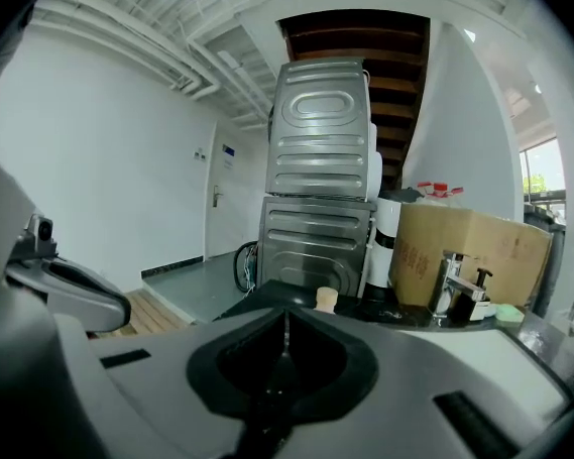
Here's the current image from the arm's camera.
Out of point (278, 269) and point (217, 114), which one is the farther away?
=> point (217, 114)
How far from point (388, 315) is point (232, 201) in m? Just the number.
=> 2.60
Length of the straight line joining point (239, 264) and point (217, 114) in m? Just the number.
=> 2.19
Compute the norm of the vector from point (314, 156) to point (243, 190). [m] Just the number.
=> 2.34
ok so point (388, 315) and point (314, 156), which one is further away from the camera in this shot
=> point (314, 156)
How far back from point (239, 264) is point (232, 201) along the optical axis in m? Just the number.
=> 0.89
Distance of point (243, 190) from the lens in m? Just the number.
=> 2.74
